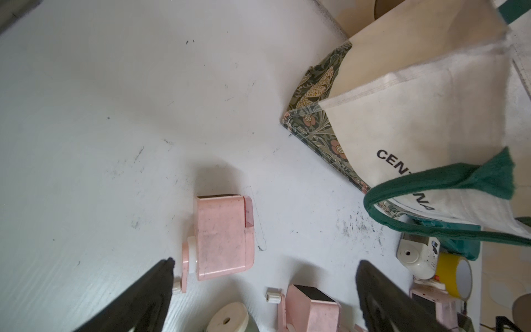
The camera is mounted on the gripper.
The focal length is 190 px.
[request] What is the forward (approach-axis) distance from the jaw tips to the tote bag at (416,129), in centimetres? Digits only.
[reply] 10.2
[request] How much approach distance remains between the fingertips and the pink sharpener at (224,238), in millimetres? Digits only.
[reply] 78
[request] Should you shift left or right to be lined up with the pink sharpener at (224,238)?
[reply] left
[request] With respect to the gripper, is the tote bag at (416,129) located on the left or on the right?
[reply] right
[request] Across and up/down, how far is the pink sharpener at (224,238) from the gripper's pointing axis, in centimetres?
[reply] left: 4.2, down: 6.2
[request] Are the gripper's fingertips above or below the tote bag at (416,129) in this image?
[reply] below
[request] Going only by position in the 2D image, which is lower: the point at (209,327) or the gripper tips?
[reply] the point at (209,327)
